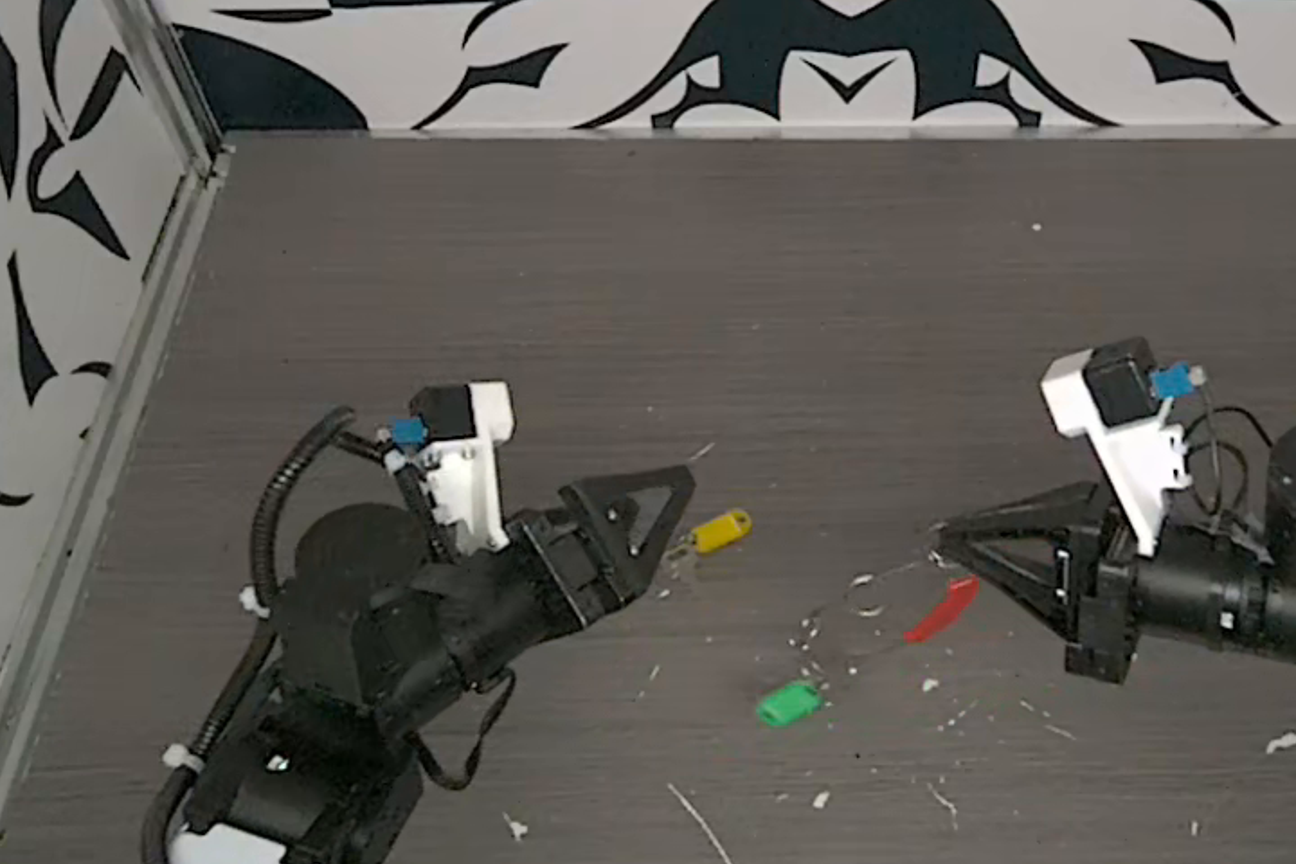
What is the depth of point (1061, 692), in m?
0.907
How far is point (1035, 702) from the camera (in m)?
0.906
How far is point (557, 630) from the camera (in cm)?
70.6
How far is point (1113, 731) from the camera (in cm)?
89.9
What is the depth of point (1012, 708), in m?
0.901
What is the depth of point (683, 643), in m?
0.934
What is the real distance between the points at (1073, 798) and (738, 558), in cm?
27.2
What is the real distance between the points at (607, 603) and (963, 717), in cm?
32.5
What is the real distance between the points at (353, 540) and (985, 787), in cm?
46.2
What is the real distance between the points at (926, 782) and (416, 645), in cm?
38.6
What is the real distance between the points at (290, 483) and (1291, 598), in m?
0.429
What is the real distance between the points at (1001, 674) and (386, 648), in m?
0.449
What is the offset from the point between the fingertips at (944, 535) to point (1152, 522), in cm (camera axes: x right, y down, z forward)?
9.1, -1.5, -5.1
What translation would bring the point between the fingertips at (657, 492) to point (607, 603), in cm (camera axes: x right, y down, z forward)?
-1.5, 4.0, -9.8
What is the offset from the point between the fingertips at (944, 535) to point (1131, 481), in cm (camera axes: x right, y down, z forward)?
7.8, -3.7, -6.4
